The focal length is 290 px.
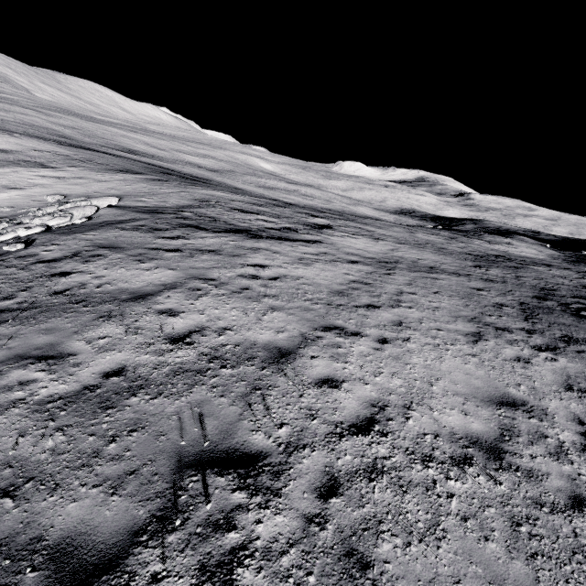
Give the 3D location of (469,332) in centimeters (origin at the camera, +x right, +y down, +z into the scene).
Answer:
(524, 118, 871)

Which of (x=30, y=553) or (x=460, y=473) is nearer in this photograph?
(x=30, y=553)

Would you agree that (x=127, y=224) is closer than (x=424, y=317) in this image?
No

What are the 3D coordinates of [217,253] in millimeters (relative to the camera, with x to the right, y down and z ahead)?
(-2838, -1496, 11008)

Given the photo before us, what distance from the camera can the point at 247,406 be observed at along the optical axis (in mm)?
4867

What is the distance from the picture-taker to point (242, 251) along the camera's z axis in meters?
11.6

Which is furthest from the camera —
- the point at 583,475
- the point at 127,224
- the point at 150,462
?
the point at 127,224

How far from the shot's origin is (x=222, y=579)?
294 cm

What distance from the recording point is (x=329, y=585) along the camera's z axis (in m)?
3.04

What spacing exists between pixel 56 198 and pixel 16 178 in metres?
7.23

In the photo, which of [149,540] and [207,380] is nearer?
[149,540]

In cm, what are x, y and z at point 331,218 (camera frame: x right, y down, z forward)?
(315, -603, 2369)

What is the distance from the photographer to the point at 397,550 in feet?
11.2

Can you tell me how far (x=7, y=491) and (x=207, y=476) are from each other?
2266 mm

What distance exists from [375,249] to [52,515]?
1616cm

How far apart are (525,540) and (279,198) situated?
6202cm

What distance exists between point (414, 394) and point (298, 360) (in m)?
2.41

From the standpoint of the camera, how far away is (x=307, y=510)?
363 centimetres

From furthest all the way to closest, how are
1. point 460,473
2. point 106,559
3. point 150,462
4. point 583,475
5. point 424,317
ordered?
point 424,317 > point 583,475 > point 460,473 > point 150,462 > point 106,559

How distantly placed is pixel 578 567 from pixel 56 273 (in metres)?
12.2

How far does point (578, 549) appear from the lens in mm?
3760

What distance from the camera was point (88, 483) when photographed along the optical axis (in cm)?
358

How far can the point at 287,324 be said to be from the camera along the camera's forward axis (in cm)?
729
